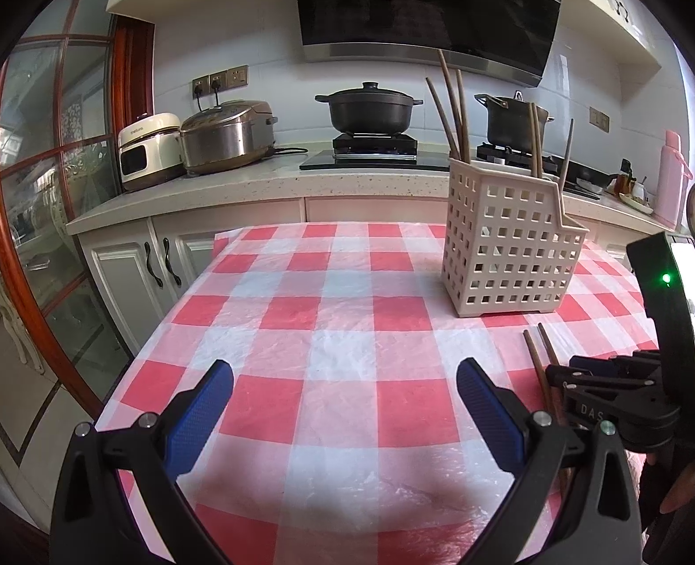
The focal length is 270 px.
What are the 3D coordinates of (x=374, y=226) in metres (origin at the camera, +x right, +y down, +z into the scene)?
(0.049, -0.102, 0.488)

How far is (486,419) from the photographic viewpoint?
0.083m

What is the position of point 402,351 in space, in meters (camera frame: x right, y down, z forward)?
(0.047, 0.059, 0.227)

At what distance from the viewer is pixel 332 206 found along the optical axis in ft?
1.619

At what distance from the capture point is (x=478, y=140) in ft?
2.958

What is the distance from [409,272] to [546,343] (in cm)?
18.8

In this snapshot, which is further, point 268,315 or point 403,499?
point 268,315

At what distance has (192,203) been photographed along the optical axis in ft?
1.548

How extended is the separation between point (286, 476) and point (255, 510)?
3.1 centimetres

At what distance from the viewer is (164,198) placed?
465mm

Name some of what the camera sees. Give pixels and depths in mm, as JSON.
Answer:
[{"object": "rice cooker", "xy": [227, 137], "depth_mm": 599}, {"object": "kitchen counter", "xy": [240, 185], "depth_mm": 457}, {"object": "smaller white appliance", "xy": [147, 148], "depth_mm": 597}]

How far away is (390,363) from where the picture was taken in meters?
0.215

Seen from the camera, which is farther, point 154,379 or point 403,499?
point 154,379

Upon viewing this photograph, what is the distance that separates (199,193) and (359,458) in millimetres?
520

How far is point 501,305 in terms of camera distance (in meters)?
0.250

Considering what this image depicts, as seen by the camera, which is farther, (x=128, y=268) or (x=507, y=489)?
(x=128, y=268)

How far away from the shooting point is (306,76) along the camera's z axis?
80.2 centimetres

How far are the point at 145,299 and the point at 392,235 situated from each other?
0.695m
